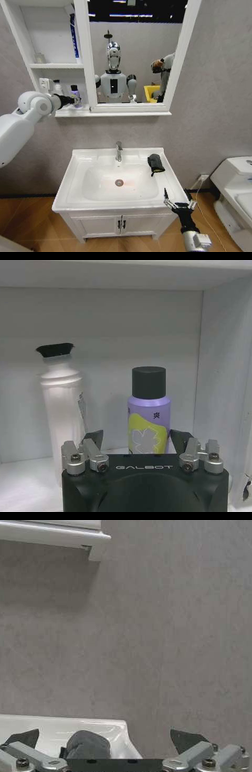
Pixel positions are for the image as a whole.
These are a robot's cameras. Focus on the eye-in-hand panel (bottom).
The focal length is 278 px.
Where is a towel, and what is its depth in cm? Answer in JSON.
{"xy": [89, 745], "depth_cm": 51.0}
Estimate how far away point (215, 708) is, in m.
0.693
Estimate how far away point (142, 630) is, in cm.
65.8
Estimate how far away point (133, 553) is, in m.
0.642
